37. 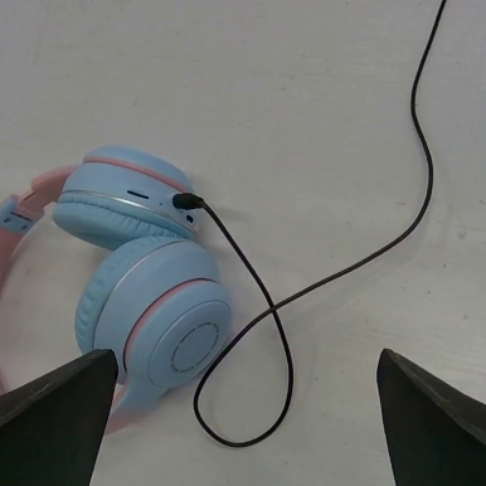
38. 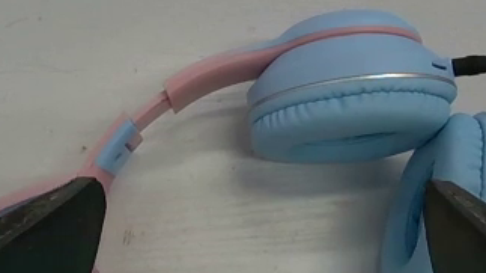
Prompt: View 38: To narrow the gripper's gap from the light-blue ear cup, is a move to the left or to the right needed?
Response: Right

